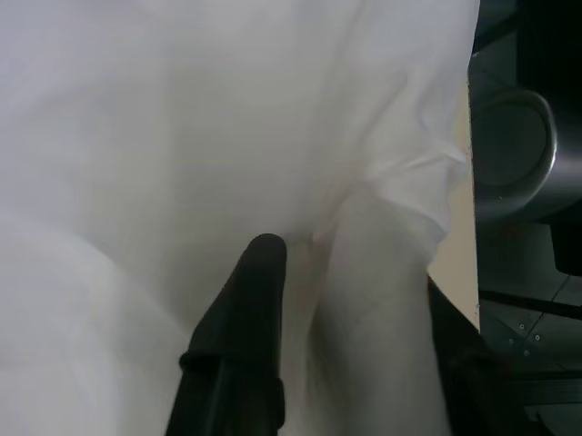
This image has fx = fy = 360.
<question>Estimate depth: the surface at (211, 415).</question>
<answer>2.8 in</answer>
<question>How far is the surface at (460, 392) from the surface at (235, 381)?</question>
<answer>2.0 in</answer>
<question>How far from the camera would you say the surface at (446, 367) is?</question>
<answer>3.4 in</answer>
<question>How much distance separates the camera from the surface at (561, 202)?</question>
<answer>10.9 in</answer>
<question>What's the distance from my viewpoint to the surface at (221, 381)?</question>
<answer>3.1 in</answer>
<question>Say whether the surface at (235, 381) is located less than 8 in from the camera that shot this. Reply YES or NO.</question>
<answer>YES</answer>
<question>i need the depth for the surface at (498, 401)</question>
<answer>3.0 in</answer>
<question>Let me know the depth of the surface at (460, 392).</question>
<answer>3.2 in</answer>
